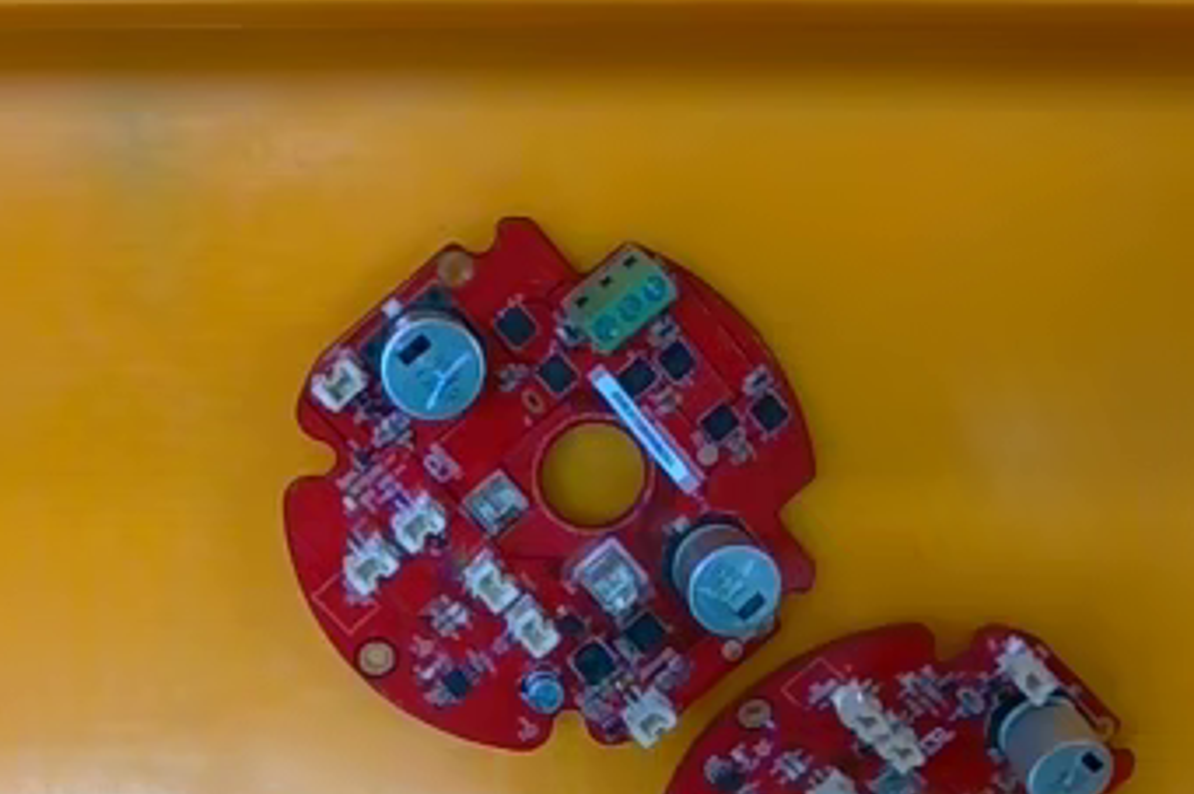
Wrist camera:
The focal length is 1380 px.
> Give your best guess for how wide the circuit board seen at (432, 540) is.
0.091 m
